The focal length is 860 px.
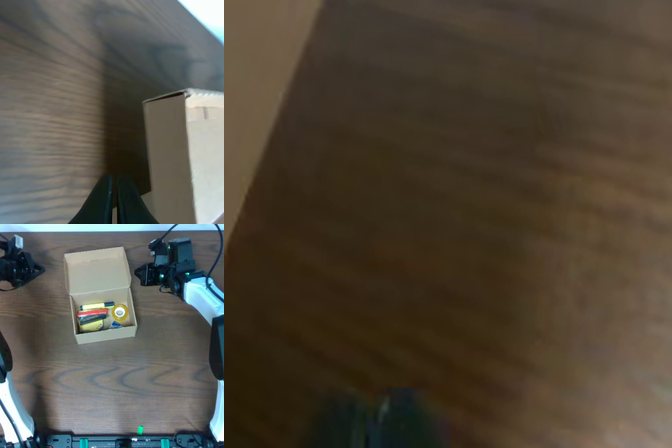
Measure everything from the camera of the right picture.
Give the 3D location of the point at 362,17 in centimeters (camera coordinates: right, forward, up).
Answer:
(-2.2, 21.6, 5.3)

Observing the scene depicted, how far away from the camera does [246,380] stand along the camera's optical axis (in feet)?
0.69

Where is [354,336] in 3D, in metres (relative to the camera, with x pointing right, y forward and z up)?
(-0.022, 0.199, -0.025)

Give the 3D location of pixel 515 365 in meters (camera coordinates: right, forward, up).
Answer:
(0.013, 0.181, -0.028)

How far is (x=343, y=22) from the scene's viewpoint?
0.22 m

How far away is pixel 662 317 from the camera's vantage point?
0.555ft

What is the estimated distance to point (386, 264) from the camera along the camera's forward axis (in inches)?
7.82

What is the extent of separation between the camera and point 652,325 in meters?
0.17

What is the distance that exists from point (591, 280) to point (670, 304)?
0.63 inches

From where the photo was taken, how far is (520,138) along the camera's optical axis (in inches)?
7.46

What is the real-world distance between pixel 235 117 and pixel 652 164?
94 mm

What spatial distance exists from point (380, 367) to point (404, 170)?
45 millimetres

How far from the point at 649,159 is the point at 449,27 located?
0.194 feet

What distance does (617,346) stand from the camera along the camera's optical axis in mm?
172

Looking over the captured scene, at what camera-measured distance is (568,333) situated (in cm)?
17.7

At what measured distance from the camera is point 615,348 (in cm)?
17.2

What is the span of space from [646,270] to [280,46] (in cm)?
8.9
